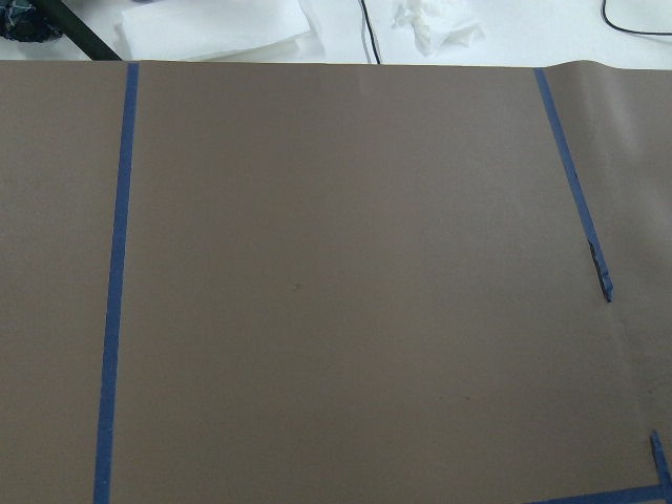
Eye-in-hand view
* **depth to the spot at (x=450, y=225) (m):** 0.424
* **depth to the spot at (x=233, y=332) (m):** 0.367
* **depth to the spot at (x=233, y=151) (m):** 0.424
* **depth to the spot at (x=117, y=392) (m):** 0.342
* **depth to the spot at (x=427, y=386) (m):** 0.370
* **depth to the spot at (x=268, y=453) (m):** 0.339
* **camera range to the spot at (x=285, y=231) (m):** 0.403
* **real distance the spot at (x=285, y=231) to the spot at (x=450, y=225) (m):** 0.143
